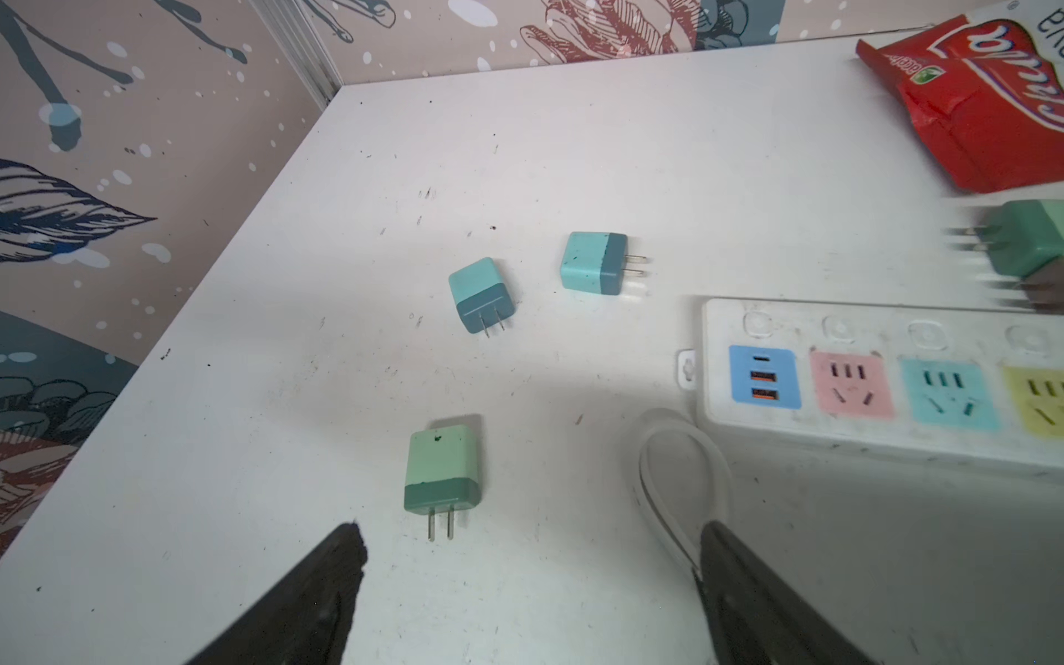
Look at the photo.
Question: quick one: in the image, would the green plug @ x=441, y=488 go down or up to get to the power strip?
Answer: up

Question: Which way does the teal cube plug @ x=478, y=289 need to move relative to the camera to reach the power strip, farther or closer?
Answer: closer

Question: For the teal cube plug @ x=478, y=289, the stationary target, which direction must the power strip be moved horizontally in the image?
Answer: left

